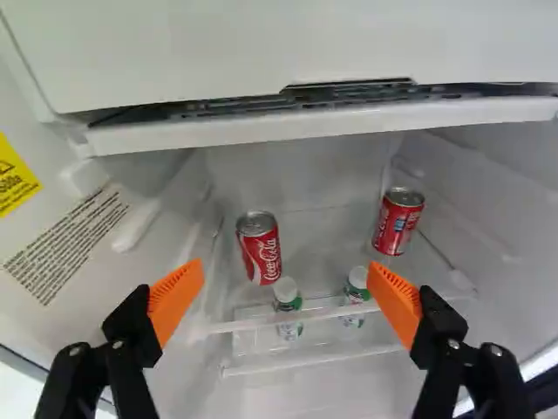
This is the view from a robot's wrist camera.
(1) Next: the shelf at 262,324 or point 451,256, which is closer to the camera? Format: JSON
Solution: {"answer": "shelf at 262,324"}
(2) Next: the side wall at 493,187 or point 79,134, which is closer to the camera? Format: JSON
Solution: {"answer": "point 79,134"}
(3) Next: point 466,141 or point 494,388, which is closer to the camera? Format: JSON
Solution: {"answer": "point 494,388"}
